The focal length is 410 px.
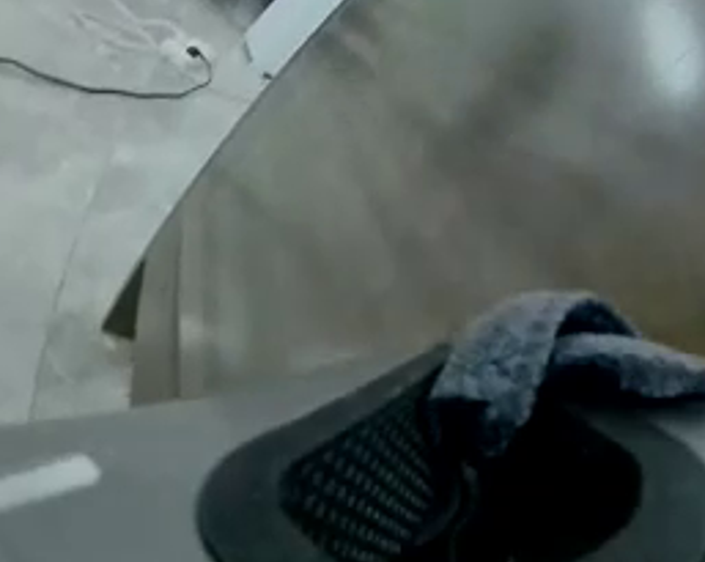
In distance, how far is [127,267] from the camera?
553mm

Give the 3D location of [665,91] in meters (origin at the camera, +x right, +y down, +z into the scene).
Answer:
(0.088, -0.050, 0.085)

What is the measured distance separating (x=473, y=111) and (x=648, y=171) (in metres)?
0.08

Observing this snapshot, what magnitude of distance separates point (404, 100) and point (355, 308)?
0.10 m

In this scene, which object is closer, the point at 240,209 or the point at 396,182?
the point at 396,182

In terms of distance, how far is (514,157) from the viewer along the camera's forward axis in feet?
0.40

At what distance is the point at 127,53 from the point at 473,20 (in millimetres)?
979

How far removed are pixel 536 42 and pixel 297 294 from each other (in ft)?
0.49

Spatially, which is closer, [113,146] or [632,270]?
[632,270]

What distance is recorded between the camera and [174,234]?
36.7 cm

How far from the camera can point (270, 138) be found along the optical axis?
0.924 feet

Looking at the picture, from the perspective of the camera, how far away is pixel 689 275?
7.5 cm

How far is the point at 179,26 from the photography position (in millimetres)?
1165

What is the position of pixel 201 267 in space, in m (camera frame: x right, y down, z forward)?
(-0.102, -0.006, 0.291)

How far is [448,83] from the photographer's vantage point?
0.16 metres

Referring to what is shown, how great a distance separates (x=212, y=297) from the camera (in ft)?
0.86

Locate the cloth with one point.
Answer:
(550, 346)

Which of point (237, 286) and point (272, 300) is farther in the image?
point (237, 286)
